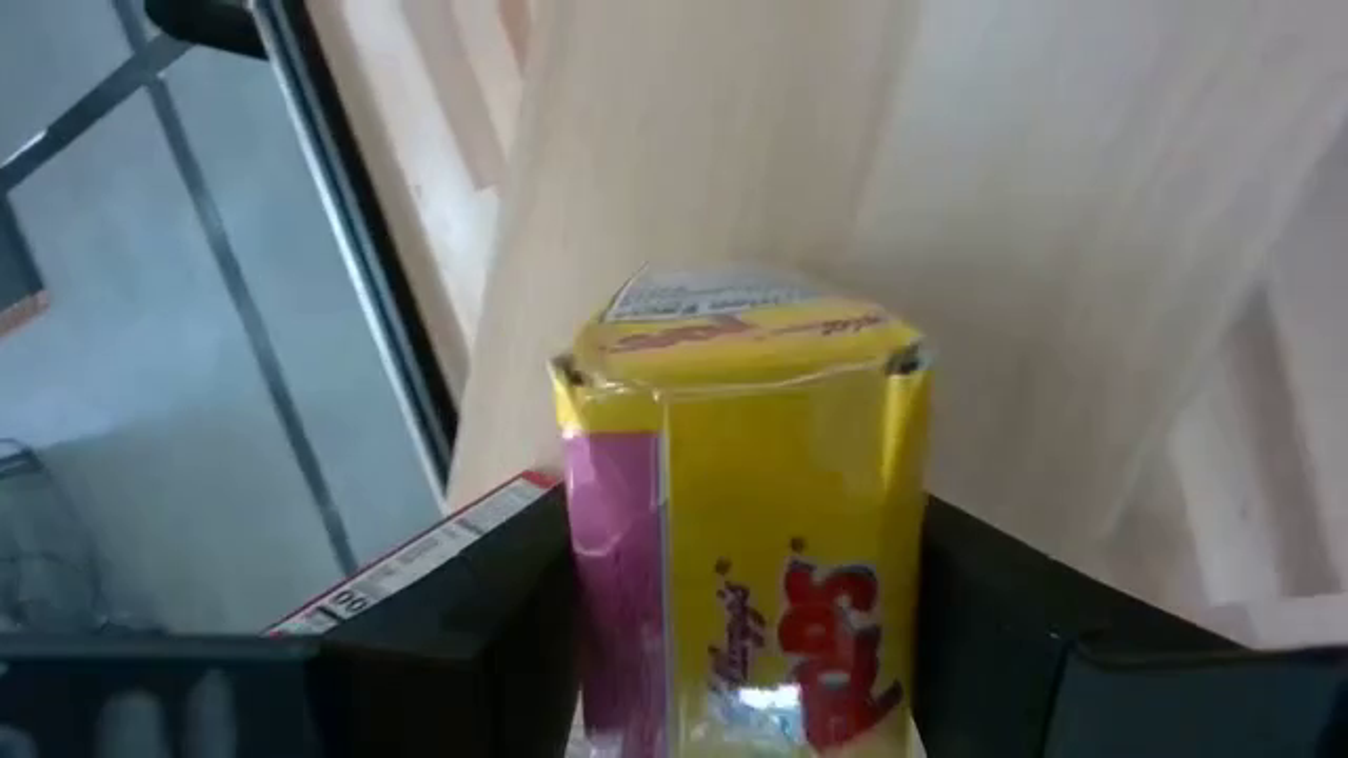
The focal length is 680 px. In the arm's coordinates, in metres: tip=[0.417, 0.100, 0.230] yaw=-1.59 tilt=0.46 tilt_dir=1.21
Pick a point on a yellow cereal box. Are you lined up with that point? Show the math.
Yellow cereal box: pixel (742, 525)
Where the gripper would land: (741, 503)
Offset right in the picture ~ 0.013 m
Offset up in the picture ~ 0.012 m, ignoring height (the point only appears below the landing spot because of the viewpoint)
Picture right, in the arm's axes = (cos(yaw), sin(yaw)) = (cos(-1.59), sin(-1.59)) = (-0.019, -1.000)
Picture up, in the arm's axes = (-sin(yaw), cos(yaw)) = (1.000, -0.019)
Move = offset right * picture right + offset up * picture up = 0.013 * (-0.019, -1.000) + 0.012 * (1.000, -0.019) = (0.012, -0.013) m
Target = tip + move = (0.417, 0.100) + (0.012, -0.013) = (0.429, 0.087) m
Length of the move = sqrt(0.012**2 + (-0.013)**2) = 0.018 m
Lined up (within 0.02 m)? 0.018 < 0.02, so yes
